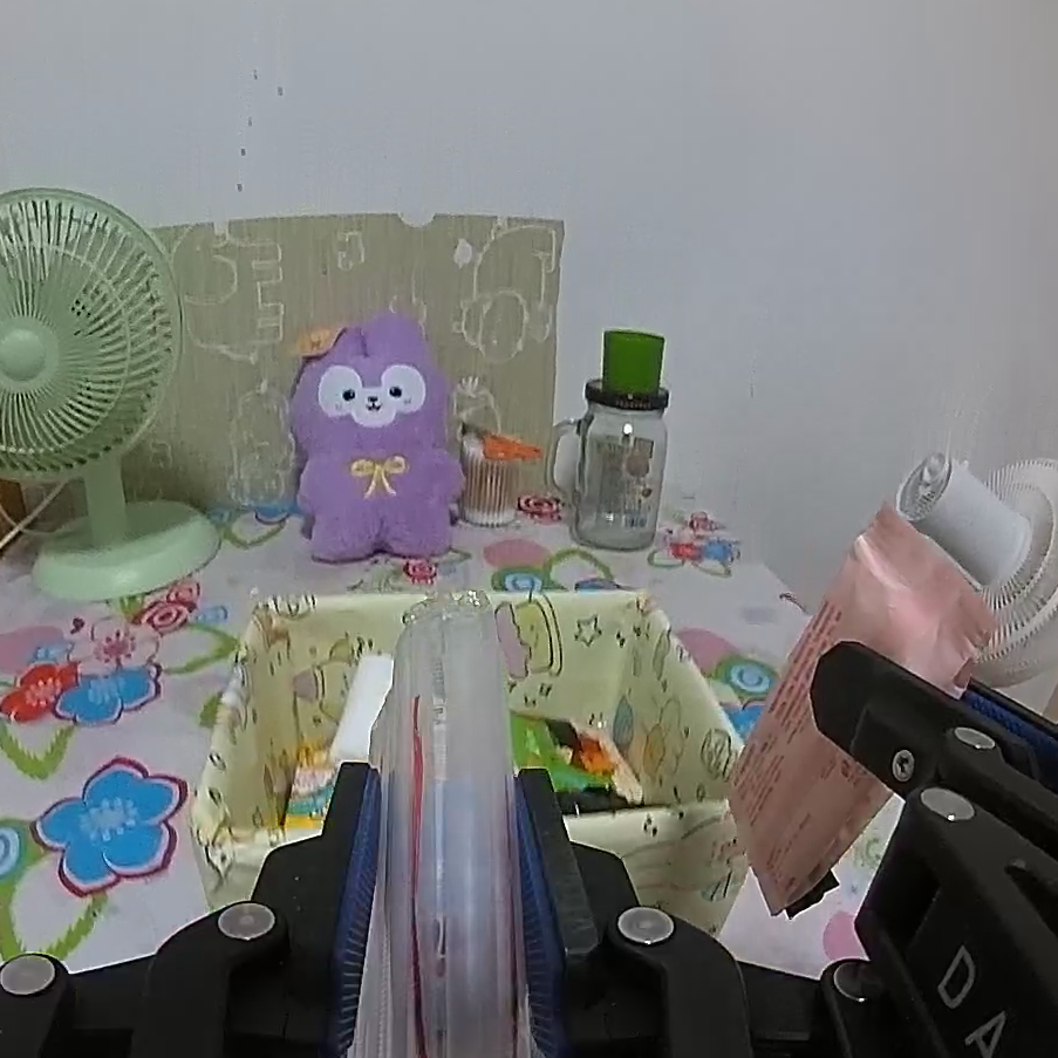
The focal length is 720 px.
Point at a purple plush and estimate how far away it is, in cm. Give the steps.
Location: (377, 437)
Endpoints: (298, 445), (445, 431)
Span in the image = √((445 - 298)² + (445 - 431)²) = 148 px
Real span ≈ 12.5 cm
Distance = focal length × real span / span in the image = 720 × 12.5 / 148 = 60.8 cm
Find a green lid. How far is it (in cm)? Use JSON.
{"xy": [634, 362], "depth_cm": 55.0}
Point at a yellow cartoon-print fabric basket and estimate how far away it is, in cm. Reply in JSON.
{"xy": [243, 789], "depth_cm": 25.0}
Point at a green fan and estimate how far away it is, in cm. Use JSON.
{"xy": [43, 390], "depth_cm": 41.5}
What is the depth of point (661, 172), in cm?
59.2
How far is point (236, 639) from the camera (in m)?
0.487
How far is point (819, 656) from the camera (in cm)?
13.7
